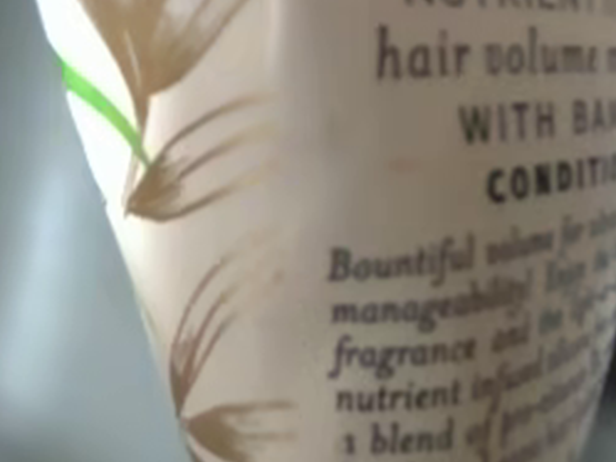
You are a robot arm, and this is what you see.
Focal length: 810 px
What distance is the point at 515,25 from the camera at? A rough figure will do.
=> 2 in.
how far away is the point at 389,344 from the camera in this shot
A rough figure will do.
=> 2 in.
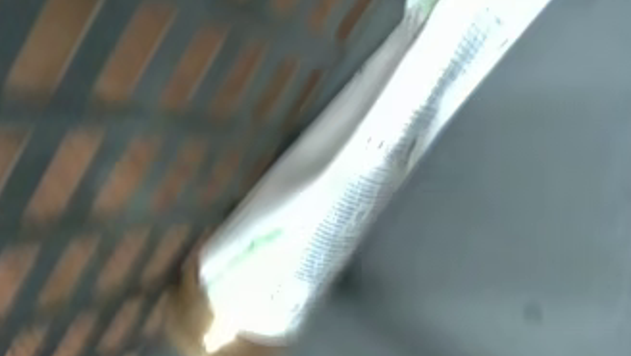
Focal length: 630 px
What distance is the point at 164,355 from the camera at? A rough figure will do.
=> 11 in.
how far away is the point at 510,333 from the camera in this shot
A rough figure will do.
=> 9 in.
